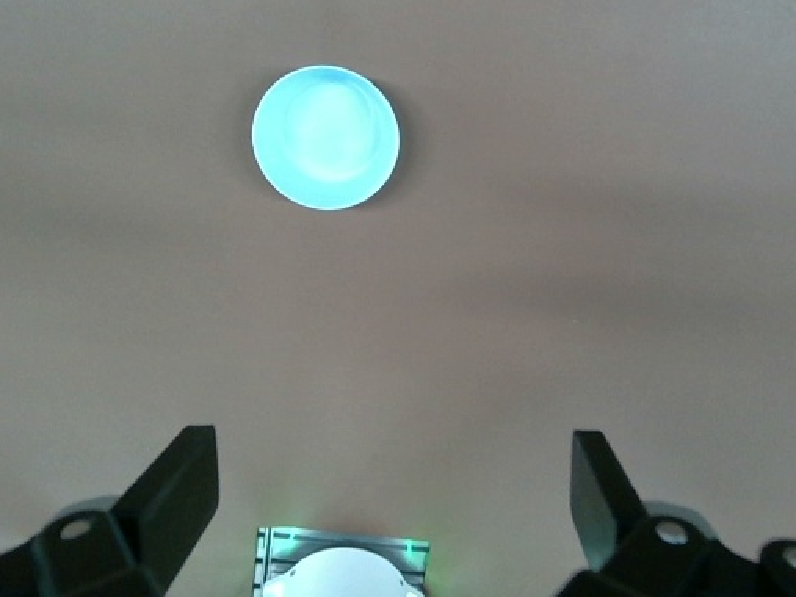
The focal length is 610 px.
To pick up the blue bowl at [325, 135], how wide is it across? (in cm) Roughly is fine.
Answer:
Approx. 12cm.
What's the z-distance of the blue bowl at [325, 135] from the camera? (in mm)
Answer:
Approx. 537mm.
